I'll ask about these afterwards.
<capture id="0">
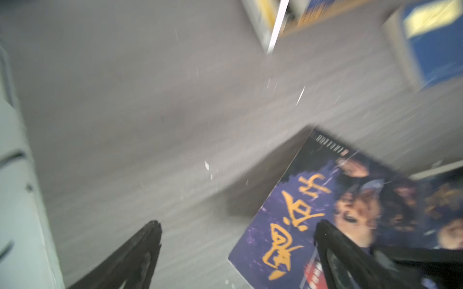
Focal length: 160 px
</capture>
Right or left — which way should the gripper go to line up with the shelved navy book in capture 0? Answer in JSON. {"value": "right"}
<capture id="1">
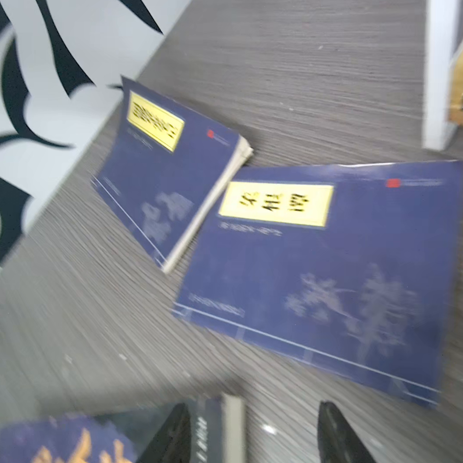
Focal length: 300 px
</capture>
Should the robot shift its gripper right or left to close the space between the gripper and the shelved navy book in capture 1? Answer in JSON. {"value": "right"}
